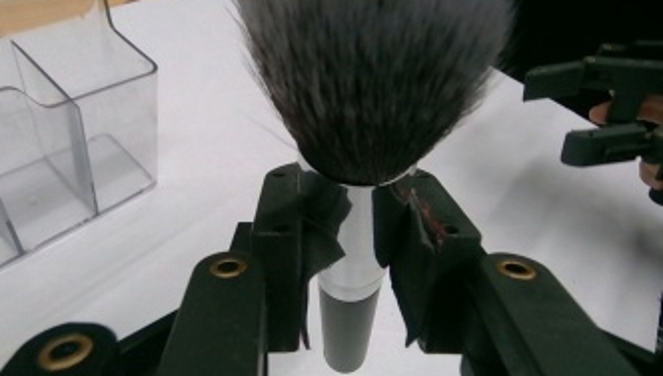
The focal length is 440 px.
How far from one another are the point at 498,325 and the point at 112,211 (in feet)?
0.780

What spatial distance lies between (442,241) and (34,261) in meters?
0.223

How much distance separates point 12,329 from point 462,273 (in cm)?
21.2

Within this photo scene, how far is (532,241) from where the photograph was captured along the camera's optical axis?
333mm

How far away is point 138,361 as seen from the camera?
6.3 cm

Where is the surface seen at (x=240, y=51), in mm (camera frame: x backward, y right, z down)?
(-389, -83, -125)

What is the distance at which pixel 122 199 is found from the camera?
0.249m

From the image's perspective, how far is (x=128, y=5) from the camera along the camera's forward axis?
1.267 feet

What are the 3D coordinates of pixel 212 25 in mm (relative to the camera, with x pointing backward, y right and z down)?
(-403, -114, -155)

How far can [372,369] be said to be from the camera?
232 mm

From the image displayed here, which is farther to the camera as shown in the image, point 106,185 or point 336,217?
point 106,185

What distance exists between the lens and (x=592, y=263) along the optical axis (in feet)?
1.102

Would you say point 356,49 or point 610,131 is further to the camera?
point 610,131

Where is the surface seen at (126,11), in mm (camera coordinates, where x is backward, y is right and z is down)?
(-380, -187, -161)

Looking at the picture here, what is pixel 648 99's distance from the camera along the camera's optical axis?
1.001ft

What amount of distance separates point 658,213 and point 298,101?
450 millimetres

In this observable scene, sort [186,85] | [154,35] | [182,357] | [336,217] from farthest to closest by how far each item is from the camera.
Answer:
[154,35] > [186,85] > [336,217] > [182,357]

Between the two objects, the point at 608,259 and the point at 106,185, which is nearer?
the point at 106,185

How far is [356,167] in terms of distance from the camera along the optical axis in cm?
7.1

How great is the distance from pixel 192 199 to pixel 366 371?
0.470ft

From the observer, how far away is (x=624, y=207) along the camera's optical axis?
395 mm

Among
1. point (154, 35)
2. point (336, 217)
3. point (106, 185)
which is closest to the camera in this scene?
point (336, 217)

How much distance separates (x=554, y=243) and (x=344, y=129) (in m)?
0.323
